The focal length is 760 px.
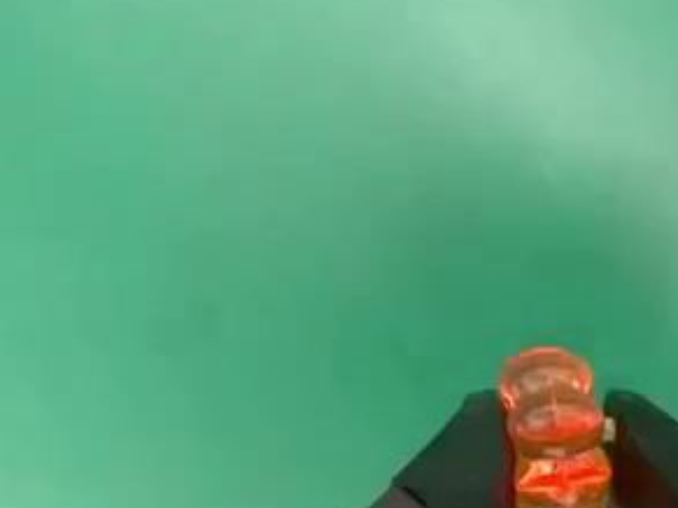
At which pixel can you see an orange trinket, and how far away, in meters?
(551,443), 0.094 meters

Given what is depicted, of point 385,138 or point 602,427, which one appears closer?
point 602,427

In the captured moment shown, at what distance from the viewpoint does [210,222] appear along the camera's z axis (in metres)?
0.150

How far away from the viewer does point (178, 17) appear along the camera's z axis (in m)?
0.151

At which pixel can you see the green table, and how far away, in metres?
(89, 152), 0.157 metres

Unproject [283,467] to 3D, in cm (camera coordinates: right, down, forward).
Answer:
(-1.0, 4.1, 14.7)

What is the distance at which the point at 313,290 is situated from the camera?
0.476 feet

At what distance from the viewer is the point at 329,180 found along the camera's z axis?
5.65 inches

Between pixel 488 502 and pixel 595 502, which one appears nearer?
pixel 488 502

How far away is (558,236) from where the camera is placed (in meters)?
0.133

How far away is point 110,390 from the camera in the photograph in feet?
0.514

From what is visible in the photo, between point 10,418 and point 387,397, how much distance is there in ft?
0.252

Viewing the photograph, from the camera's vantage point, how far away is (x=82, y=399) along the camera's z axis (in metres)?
0.159

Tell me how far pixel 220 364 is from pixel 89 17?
0.229 feet

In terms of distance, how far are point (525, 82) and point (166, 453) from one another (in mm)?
98

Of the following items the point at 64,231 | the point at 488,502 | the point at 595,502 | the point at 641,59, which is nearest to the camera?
the point at 488,502

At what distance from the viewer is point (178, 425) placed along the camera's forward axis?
153 millimetres

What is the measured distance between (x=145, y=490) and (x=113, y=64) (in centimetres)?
8.2

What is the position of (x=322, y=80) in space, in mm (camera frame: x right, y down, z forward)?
(-2, -32, 144)
